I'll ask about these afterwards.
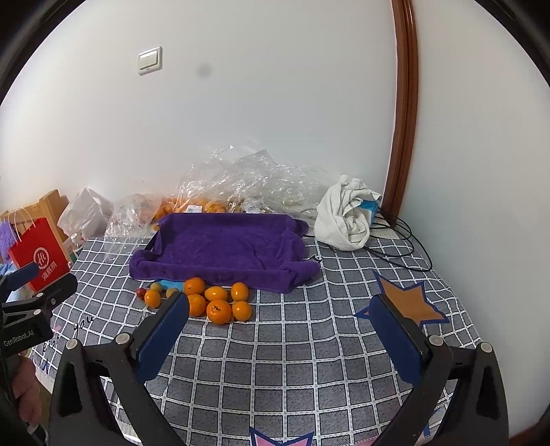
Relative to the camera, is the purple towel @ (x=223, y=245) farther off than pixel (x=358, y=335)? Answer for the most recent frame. Yes.
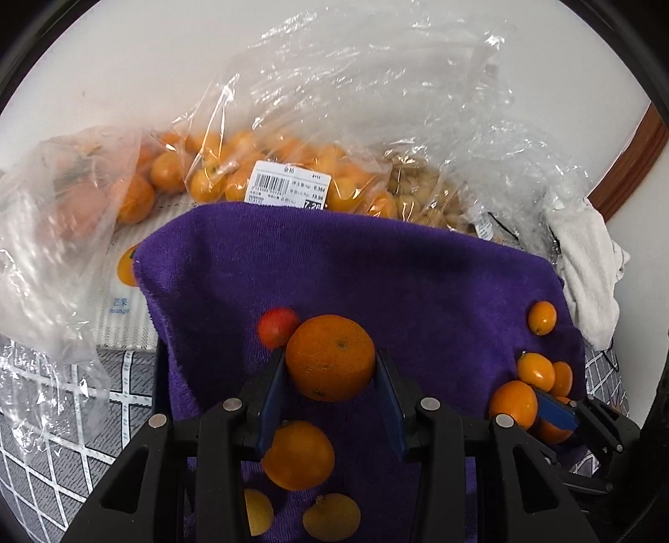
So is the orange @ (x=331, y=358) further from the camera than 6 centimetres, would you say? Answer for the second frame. Yes.
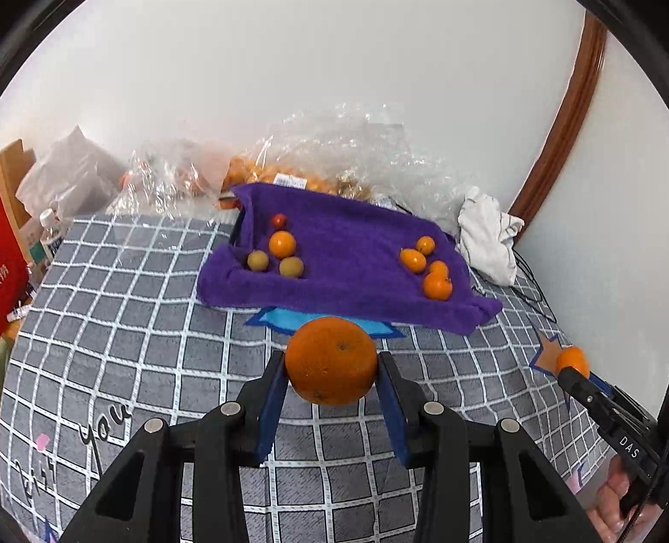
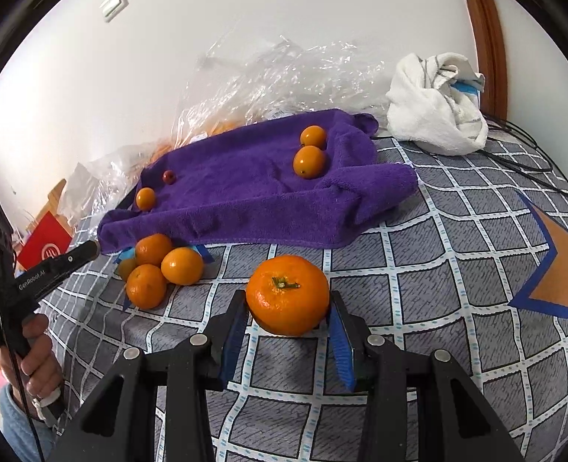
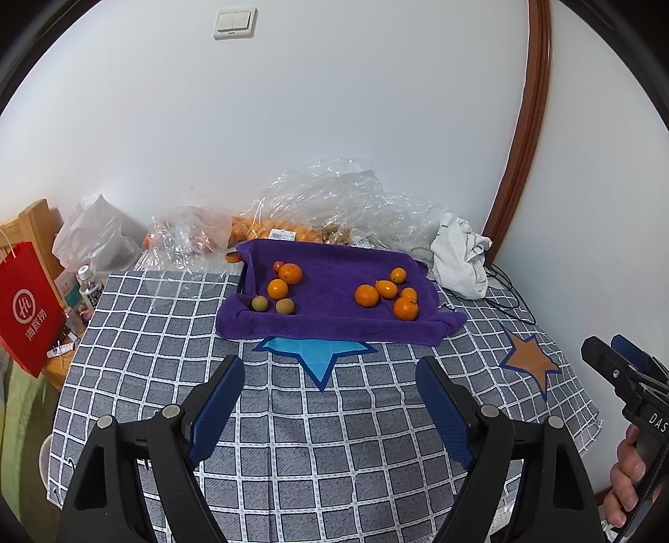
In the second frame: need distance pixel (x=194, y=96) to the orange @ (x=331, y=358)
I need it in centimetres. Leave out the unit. 23.3
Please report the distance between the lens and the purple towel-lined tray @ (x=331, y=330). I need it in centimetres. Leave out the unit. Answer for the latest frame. 36.4
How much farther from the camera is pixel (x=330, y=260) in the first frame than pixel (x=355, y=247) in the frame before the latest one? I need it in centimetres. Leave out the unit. 29.0
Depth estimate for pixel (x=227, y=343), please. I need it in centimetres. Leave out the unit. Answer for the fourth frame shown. 7.6
